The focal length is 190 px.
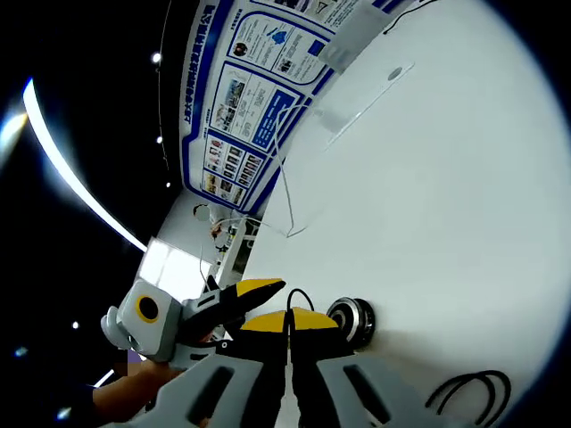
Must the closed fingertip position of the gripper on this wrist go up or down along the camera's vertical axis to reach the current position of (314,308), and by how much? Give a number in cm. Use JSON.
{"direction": "down", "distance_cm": 3.6}

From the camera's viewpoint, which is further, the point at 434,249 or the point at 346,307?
the point at 346,307

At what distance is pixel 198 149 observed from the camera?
2.853m

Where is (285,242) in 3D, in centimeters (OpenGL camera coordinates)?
(-0.7, -4.4, -38.6)

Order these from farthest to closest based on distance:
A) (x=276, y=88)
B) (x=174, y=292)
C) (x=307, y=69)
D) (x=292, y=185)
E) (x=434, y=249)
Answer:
(x=174, y=292)
(x=276, y=88)
(x=307, y=69)
(x=292, y=185)
(x=434, y=249)

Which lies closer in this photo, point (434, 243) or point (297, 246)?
point (434, 243)

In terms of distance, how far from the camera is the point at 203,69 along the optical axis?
1568 mm

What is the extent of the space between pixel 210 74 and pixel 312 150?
219.4cm

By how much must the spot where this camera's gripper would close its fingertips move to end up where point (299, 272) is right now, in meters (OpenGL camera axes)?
(0.011, -0.014, -0.146)

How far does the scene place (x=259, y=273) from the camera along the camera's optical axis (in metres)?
0.479

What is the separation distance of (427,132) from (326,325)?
7.34 inches

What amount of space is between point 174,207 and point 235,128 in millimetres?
2617

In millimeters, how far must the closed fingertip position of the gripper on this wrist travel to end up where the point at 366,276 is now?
67

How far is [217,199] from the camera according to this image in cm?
410.4

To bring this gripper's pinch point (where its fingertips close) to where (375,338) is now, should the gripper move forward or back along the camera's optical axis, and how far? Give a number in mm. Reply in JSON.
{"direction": "back", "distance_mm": 19}

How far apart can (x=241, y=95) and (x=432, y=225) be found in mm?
2460

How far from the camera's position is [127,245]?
272.1 cm

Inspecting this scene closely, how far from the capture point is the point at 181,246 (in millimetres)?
3612

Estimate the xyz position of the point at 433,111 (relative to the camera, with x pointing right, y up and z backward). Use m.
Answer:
(0.149, 0.114, -0.127)

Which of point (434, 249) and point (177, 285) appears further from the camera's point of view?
point (177, 285)

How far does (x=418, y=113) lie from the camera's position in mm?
149

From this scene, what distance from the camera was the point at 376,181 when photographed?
18.8 centimetres

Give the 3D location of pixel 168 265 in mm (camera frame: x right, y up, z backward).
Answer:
(-2580, -935, -3362)

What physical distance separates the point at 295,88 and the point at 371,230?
214.2 centimetres

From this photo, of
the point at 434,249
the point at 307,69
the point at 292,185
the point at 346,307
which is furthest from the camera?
the point at 307,69

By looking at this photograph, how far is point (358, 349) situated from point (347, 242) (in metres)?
0.112

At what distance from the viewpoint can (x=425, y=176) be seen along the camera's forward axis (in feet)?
0.407
